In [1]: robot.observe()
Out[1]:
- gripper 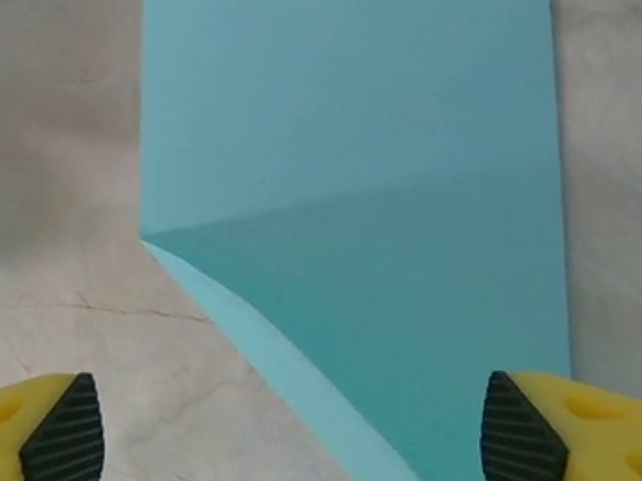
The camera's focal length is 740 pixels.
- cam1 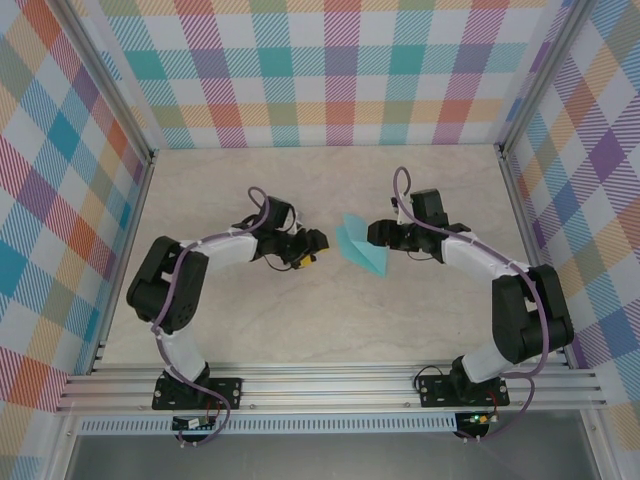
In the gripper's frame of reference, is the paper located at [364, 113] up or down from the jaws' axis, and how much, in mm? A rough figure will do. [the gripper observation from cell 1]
Up by 6 mm.
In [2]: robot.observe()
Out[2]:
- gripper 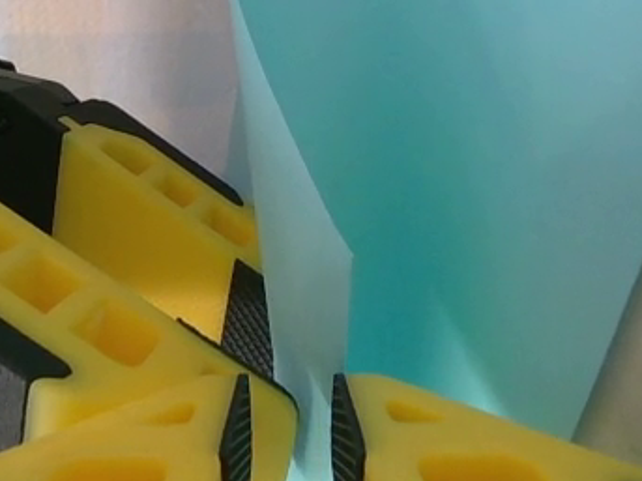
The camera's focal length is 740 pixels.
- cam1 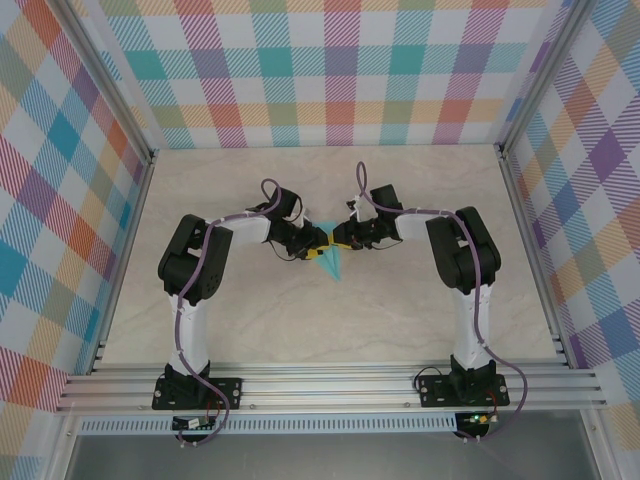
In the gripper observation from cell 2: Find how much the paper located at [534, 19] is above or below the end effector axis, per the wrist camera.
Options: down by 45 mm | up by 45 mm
up by 45 mm
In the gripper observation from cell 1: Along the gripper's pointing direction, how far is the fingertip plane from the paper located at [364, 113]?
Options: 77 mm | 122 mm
77 mm
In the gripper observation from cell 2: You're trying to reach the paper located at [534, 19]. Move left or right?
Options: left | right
right
